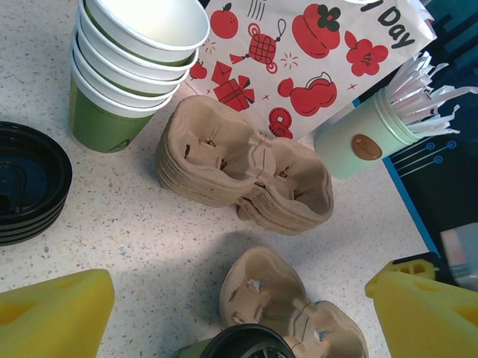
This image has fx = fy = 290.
In the image, is the black lid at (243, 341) up or down from the brown pulp cup carrier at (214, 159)?

down

In camera depth, does carrying the black lid to the brown pulp cup carrier take it farther from the lens or closer to the lens?

farther

gripper left or right of the brown pulp cup carrier?

right

